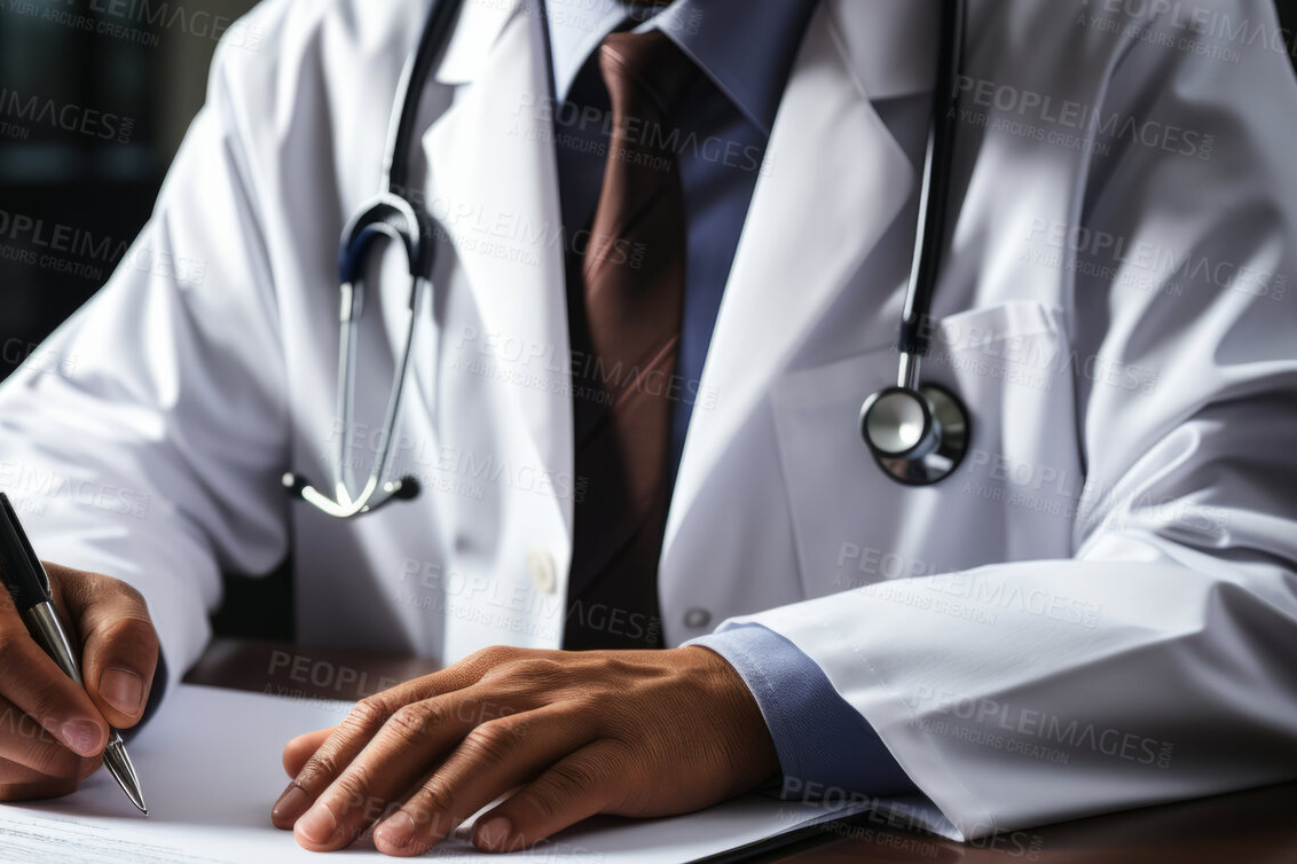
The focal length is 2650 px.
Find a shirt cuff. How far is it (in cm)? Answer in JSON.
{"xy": [807, 714], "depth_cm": 87.2}
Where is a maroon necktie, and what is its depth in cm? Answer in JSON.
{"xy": [626, 351], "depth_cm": 115.5}
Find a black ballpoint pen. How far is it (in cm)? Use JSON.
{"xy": [29, 588], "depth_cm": 90.5}
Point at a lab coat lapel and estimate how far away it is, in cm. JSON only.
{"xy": [502, 227], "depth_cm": 117.6}
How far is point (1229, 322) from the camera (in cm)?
101.6
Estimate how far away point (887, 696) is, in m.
0.880
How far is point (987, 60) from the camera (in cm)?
112.2
